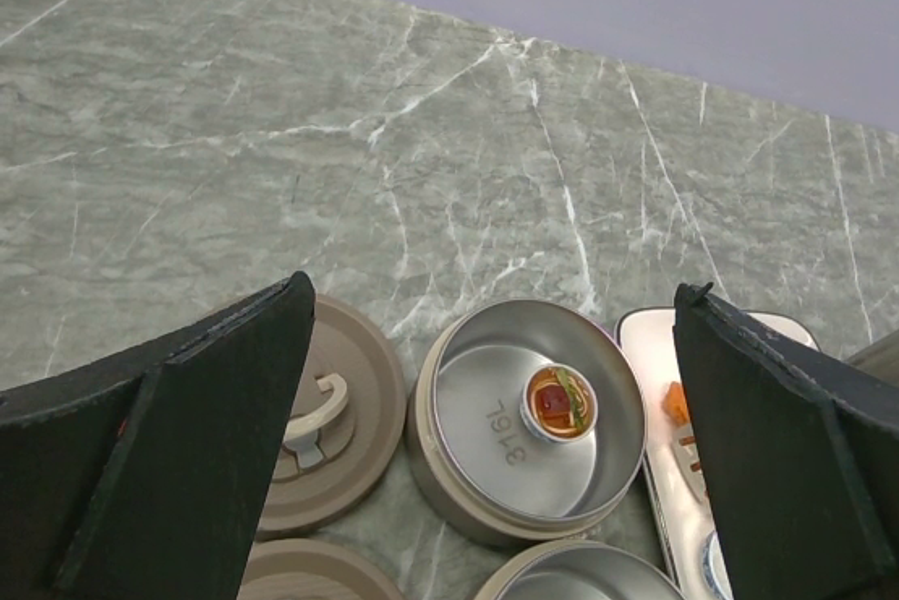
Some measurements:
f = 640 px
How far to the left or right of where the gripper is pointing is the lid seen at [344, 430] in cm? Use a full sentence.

The lateral offset of the lid seen at [344, 430] from the gripper fingertips is 7.5 centimetres to the left.

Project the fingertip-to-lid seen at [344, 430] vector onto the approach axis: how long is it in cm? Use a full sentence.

In the pointing direction, the distance still to close between the jaws and the lid seen at [344, 430] is 3.1 centimetres.

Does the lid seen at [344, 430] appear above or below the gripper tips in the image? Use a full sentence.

In the image, the lid seen at [344, 430] is below the gripper tips.

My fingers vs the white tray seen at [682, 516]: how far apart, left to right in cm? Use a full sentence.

The sideways correction needed to align the end effector with the white tray seen at [682, 516] is 9.1 centimetres to the right.

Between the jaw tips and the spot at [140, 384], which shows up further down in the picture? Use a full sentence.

In the picture, the spot at [140, 384] appears further down.

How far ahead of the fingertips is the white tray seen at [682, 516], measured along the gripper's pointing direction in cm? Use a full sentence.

Ignoring sideways offset, the white tray seen at [682, 516] is ahead of the fingertips along the gripper's pointing direction by 0.8 centimetres.

